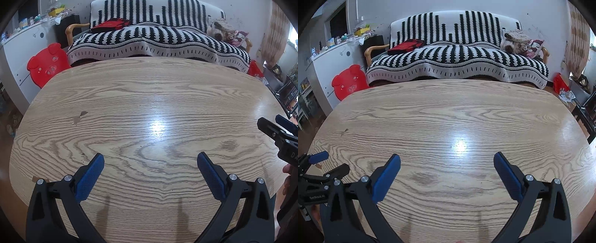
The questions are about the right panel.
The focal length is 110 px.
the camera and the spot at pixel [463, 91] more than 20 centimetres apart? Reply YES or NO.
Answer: YES
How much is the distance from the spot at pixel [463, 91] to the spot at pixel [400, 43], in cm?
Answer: Approximately 120.7 centimetres.
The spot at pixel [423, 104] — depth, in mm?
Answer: 328 millimetres from the camera.
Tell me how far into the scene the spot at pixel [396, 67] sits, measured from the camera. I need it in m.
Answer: I'd say 0.752 metres.
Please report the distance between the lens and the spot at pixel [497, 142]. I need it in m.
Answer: Approximately 0.224 metres.
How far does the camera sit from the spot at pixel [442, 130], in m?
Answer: I'd say 0.255 metres.
